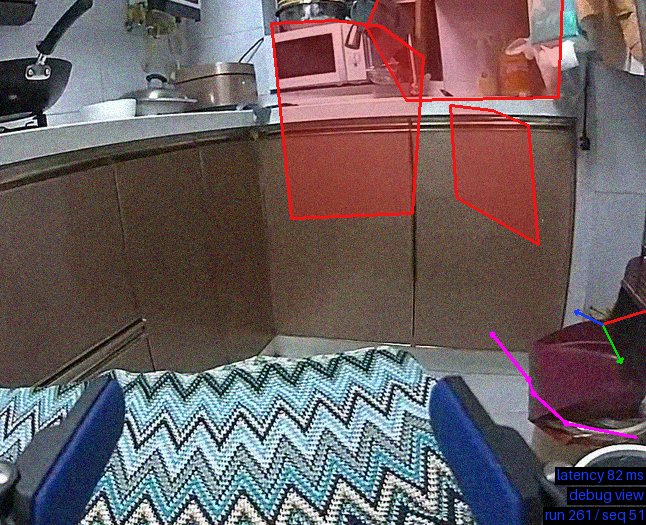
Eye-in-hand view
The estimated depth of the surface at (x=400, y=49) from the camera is 141 cm.
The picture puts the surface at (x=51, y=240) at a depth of 61 cm.
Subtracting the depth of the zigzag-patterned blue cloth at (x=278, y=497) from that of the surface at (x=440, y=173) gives 82 cm.
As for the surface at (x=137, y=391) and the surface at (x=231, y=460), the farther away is the surface at (x=137, y=391).
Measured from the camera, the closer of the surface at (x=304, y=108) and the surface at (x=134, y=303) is the surface at (x=134, y=303).
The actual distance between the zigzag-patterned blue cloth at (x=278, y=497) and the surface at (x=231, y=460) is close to 7 cm.
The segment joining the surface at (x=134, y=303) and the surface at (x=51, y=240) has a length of 24 cm.
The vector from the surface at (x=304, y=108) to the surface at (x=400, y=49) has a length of 49 cm.
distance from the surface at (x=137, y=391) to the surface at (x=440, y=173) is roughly 94 cm
